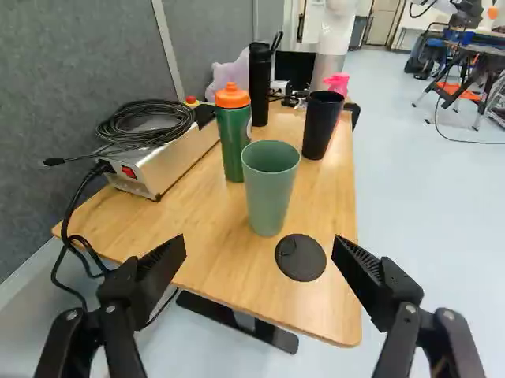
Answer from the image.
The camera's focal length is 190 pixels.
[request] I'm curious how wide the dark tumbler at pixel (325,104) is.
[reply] Approx. 74mm
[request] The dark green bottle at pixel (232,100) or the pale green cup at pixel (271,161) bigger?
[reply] The dark green bottle
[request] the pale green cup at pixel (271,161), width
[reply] Approx. 70mm
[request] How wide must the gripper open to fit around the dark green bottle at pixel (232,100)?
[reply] Approx. 61mm
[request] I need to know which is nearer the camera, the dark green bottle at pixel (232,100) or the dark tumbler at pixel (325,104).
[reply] The dark green bottle
